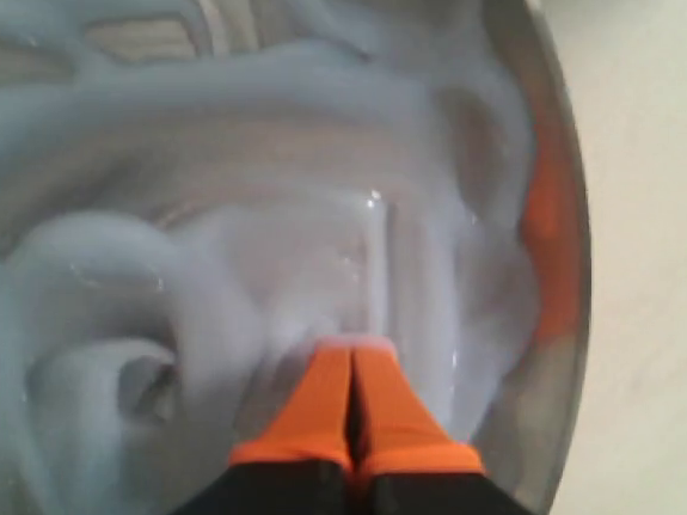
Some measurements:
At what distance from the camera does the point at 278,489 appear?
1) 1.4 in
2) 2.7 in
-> 2)
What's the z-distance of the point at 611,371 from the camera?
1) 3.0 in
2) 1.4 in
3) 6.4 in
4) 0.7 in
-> 3)
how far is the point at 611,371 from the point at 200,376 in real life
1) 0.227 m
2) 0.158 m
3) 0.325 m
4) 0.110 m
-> 4)
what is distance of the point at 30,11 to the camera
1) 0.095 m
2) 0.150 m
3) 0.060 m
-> 1)
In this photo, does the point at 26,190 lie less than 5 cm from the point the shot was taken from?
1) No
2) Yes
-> 1)
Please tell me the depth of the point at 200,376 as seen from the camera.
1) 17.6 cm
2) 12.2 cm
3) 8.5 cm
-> 2)
